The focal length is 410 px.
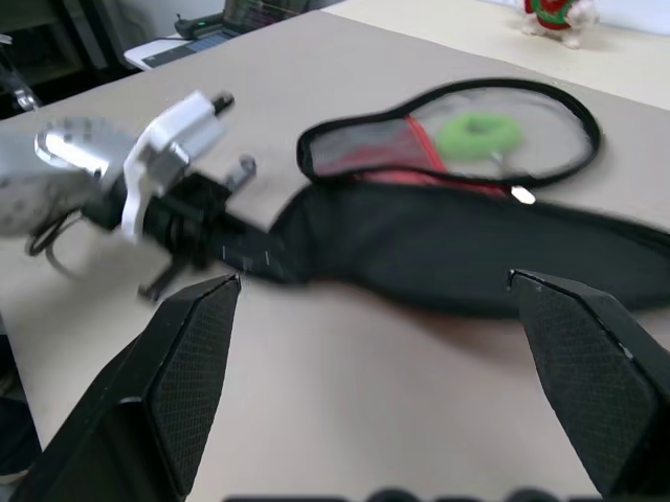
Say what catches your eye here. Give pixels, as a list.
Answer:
- green ring (478,135)

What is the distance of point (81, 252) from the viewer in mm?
342

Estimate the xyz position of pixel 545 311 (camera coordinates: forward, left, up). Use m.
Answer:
(0.089, -0.047, -0.013)

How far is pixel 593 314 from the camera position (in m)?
0.07

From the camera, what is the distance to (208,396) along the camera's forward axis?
0.264 feet

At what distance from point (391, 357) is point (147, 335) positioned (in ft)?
0.65

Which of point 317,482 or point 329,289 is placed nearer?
point 317,482

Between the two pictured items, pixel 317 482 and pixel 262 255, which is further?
pixel 262 255

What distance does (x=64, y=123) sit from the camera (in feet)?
0.97

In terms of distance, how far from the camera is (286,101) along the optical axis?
0.48 metres

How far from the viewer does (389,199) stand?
0.35 m

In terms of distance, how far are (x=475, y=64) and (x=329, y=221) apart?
1.082 feet

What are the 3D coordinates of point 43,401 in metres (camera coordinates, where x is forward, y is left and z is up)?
(0.257, 0.180, -0.095)

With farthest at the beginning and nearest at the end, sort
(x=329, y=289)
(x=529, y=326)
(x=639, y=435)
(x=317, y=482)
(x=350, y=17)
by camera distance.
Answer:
1. (x=350, y=17)
2. (x=329, y=289)
3. (x=317, y=482)
4. (x=529, y=326)
5. (x=639, y=435)

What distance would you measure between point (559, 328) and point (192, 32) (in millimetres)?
1223

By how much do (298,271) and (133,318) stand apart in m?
0.12

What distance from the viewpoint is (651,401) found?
6.0 cm

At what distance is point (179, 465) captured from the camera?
0.220ft
